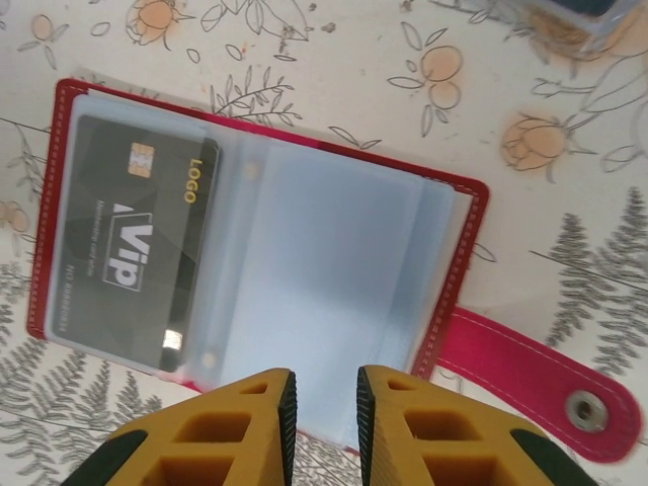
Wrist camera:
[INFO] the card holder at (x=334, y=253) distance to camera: 142 mm
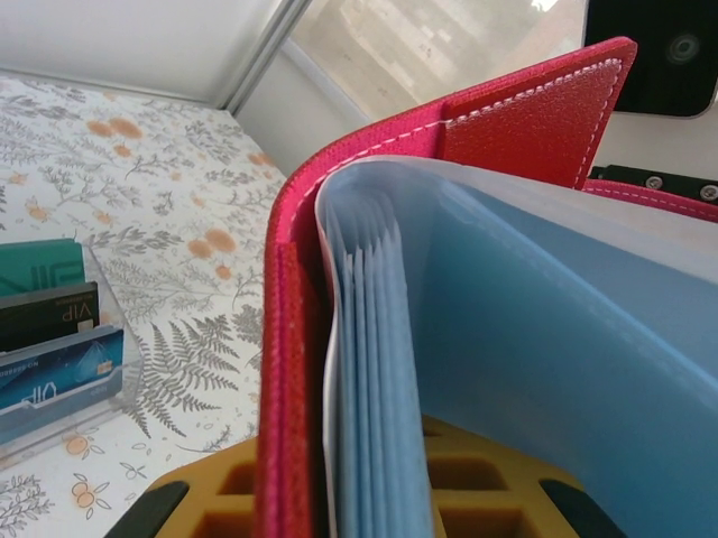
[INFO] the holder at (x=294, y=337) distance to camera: 59 mm
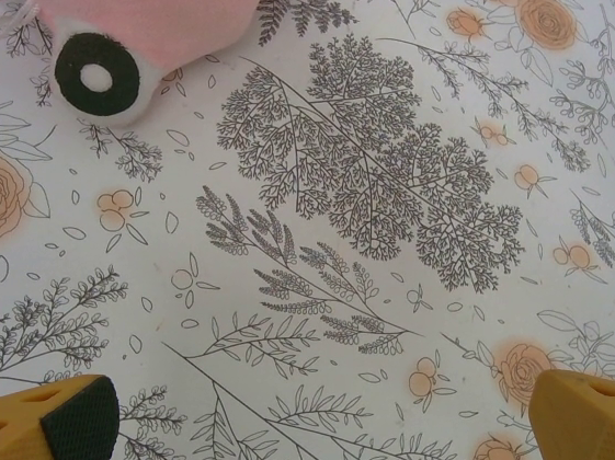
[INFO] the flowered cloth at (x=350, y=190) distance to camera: 198 mm
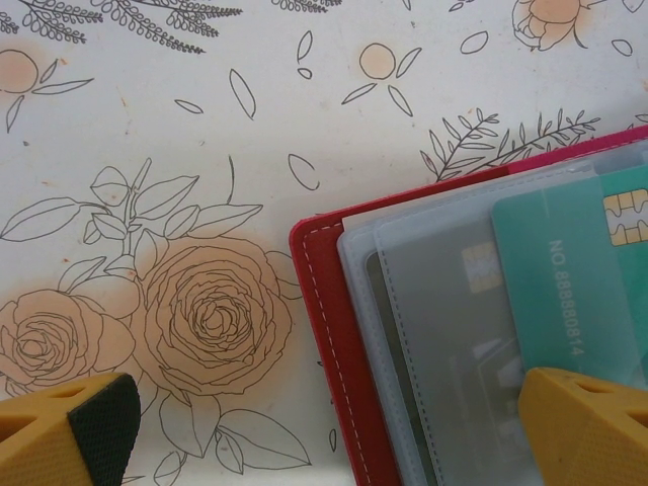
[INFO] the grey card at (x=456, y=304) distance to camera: 90 mm
